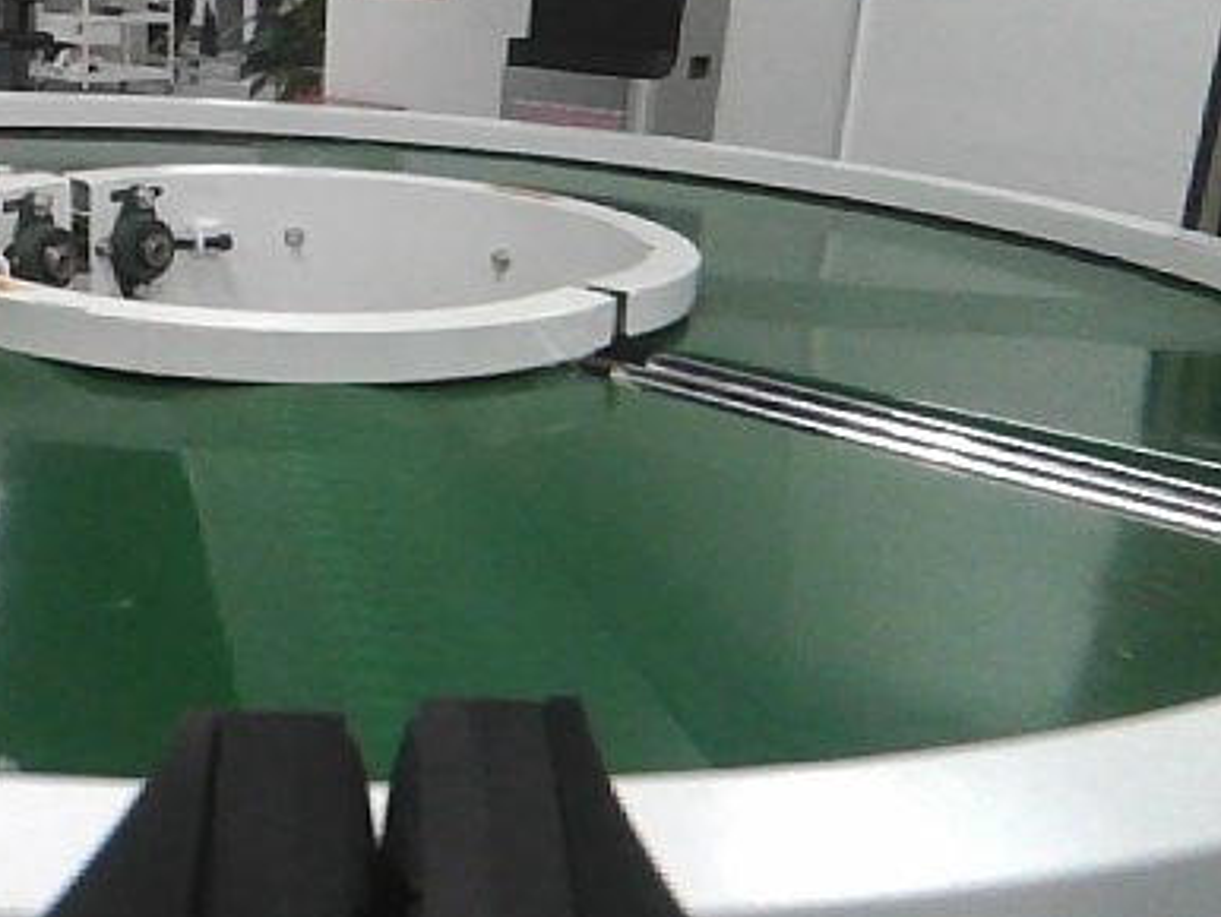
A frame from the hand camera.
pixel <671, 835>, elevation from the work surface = 0.041 meters
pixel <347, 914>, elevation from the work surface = 0.190 meters
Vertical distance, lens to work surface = 0.248 meters
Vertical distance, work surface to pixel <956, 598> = 0.000 meters
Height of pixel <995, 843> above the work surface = 0.041 meters
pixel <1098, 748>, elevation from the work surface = 0.043 meters
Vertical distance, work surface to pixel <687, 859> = 0.040 meters
